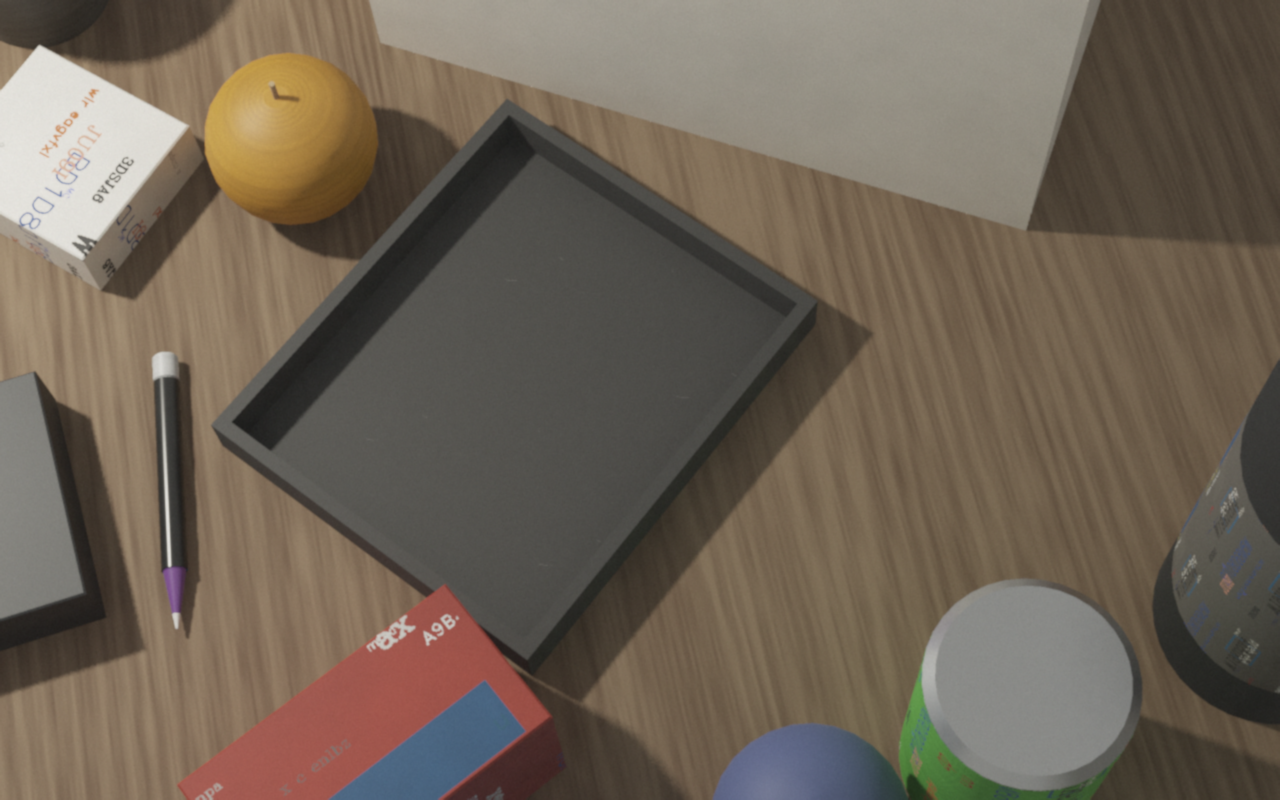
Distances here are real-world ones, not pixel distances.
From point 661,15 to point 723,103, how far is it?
0.06 m

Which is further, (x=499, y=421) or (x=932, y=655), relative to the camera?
(x=499, y=421)

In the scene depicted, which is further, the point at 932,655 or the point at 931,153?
the point at 931,153

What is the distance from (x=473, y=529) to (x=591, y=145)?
0.19m

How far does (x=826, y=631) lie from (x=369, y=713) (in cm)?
19.0

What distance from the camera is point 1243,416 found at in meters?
0.86

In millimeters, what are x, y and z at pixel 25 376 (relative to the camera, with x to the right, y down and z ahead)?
(-249, -10, 855)

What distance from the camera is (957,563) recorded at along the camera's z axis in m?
0.84

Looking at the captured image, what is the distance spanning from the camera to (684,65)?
2.880ft

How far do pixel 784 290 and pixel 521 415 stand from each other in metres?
0.12

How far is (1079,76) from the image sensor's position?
930 mm

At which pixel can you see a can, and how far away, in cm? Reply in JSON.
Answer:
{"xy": [1020, 697], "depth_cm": 70.5}

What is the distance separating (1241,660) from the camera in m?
0.76

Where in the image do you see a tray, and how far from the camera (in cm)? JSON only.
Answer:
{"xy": [518, 380], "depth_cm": 87.7}

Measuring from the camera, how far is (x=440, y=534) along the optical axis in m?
0.85

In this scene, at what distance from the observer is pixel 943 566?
2.758ft

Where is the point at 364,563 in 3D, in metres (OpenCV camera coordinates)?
(-0.111, 0.066, 0.850)

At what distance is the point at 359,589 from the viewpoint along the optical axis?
84.6cm

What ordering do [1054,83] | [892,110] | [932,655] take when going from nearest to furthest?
1. [932,655]
2. [1054,83]
3. [892,110]
